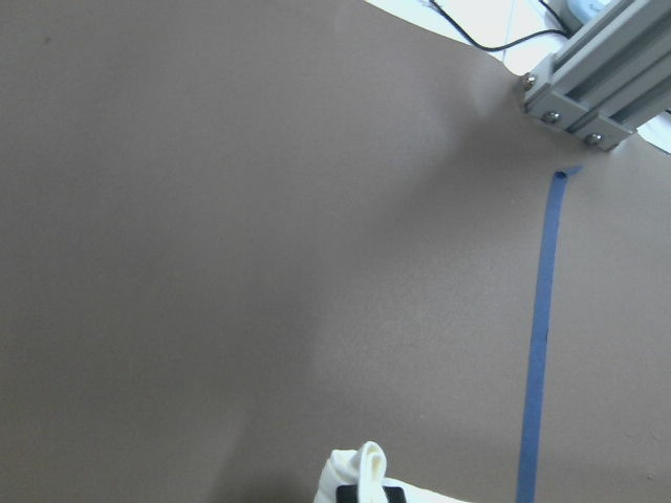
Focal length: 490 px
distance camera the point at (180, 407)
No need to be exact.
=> 19 centimeters.
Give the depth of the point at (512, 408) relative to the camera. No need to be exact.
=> 24 centimeters.
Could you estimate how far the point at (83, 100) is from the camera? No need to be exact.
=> 22 centimeters.
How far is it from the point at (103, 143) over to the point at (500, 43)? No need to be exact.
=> 41 centimeters.
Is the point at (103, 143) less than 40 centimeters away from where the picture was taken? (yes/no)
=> Yes.
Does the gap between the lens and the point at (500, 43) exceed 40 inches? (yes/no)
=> No.
